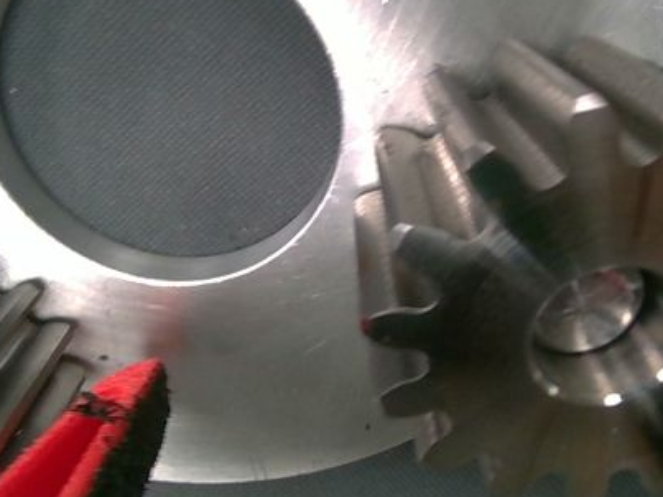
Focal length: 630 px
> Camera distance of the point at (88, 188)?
about 9.8 centimetres
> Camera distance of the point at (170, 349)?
about 10.4 centimetres
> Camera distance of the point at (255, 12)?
about 8.5 centimetres
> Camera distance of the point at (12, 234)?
about 9.6 centimetres
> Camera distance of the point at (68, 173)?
about 9.7 centimetres
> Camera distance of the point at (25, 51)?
about 8.9 centimetres
